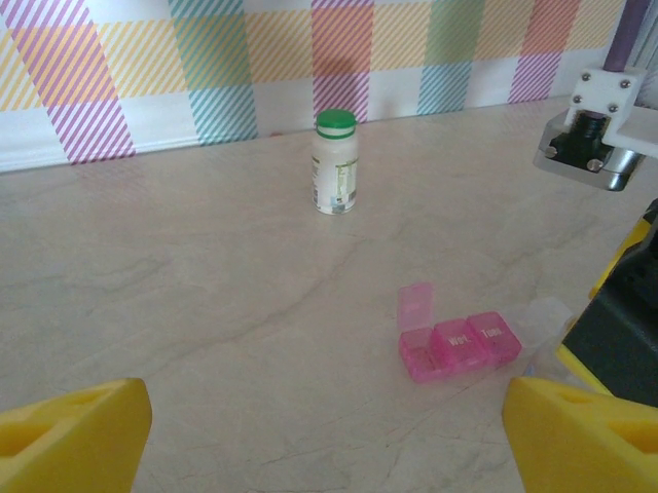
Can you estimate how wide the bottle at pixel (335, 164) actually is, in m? Close to 0.046 m.
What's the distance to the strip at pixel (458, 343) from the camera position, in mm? Roughly 301 mm from the viewpoint.
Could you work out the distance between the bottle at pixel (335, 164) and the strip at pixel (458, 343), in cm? 21.2 cm or so.
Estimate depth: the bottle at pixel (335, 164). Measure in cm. I'd estimate 41.4 cm.
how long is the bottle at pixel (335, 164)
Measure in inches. My estimate is 4.4 in.
